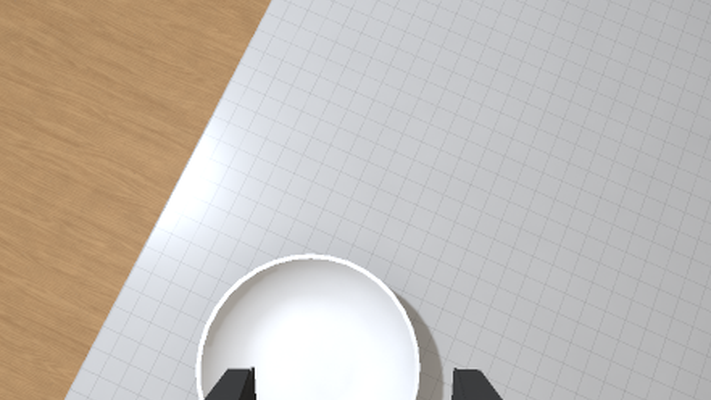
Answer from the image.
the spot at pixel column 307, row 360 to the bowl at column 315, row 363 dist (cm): 0.6
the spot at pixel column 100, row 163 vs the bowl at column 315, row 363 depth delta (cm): 98.8
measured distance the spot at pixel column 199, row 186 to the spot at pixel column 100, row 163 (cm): 108.0
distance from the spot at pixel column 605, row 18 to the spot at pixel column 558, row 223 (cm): 18.0
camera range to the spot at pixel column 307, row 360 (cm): 44.3
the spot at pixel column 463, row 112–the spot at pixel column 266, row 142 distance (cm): 15.9
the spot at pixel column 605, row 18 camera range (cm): 49.8
